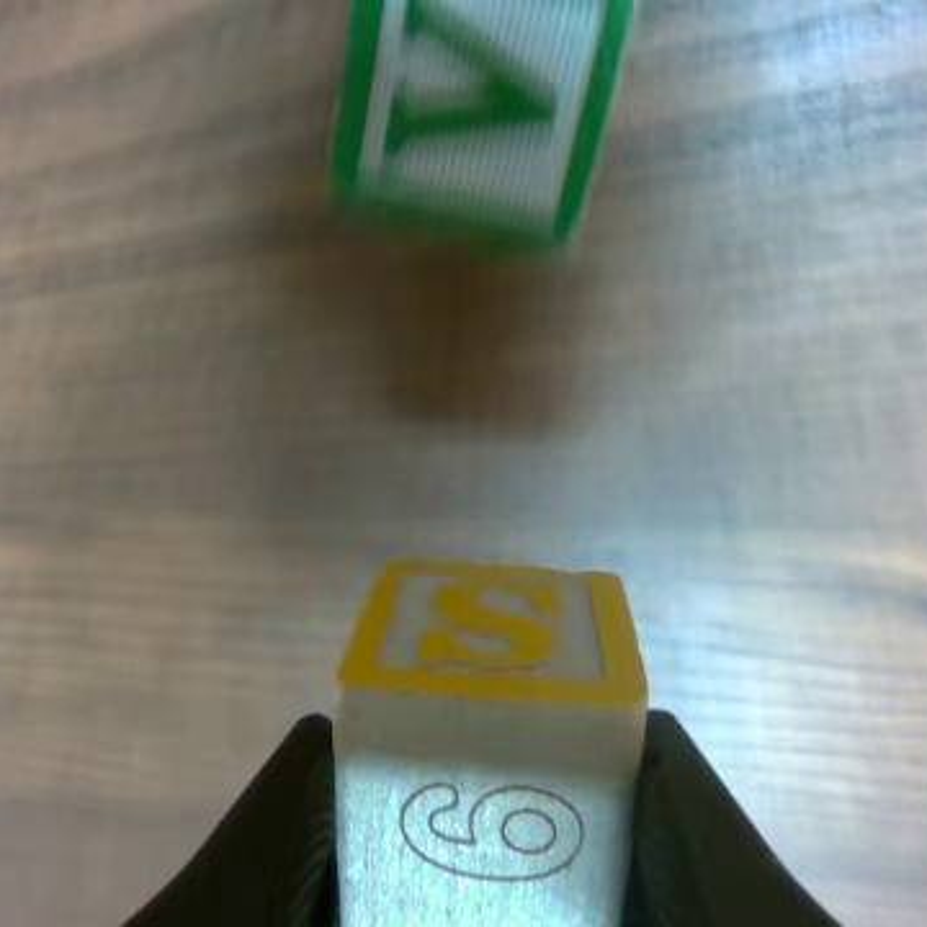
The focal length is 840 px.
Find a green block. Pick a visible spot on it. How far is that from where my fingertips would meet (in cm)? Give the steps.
Where the fingertips would meet: pixel (462, 761), depth: about 9.5 cm
Green block: pixel (482, 75), depth: about 8.8 cm
Ahead = object depth - fingertip depth = 8.8 - 9.5 = -0.7 cm
Right of the fingertips: about 0.2 cm
Down from the fingertips: about -7.5 cm
Straight-line distance = sqrt(ahead^2 + right^2 + down^2) = sqrt((-0.7)^2 + 0.2^2 + (-7.5)^2) = 7.5 cm
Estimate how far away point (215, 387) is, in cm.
14.0
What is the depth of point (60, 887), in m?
0.199
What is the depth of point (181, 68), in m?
0.120
